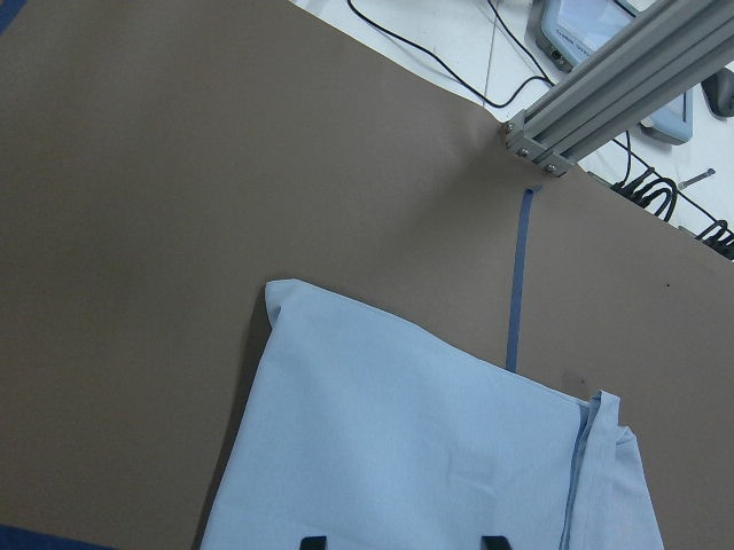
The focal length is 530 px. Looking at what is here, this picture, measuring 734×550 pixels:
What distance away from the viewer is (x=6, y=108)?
301 millimetres

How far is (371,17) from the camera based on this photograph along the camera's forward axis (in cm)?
62.4

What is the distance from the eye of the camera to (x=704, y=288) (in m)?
0.561

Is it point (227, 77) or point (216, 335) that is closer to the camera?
point (216, 335)

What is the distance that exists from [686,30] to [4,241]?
43.4 cm

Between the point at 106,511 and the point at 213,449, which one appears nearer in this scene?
the point at 106,511

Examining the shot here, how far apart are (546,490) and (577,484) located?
1.24 inches

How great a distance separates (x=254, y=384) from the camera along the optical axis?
1.023 ft

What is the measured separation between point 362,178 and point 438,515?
239 mm

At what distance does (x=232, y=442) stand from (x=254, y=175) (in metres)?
0.172

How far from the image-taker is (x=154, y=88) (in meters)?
0.347

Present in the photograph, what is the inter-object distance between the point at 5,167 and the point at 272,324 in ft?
0.559

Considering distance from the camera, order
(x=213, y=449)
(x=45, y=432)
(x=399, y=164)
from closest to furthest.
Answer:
(x=45, y=432) < (x=213, y=449) < (x=399, y=164)

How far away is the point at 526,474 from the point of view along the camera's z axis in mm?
379

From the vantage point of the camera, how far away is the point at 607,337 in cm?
46.6

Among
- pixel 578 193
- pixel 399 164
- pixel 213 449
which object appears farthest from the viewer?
pixel 578 193

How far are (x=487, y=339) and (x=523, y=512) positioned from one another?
12.2 cm

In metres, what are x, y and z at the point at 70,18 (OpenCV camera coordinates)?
(-0.188, -0.165, 0.336)

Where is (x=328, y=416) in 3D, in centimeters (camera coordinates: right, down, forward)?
(-2.4, 8.5, 32.6)

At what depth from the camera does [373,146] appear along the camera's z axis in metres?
0.416

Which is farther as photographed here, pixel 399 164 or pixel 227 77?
pixel 399 164

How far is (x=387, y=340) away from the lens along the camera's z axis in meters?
0.363

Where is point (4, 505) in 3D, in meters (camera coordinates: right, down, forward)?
(-0.167, 0.104, 0.242)
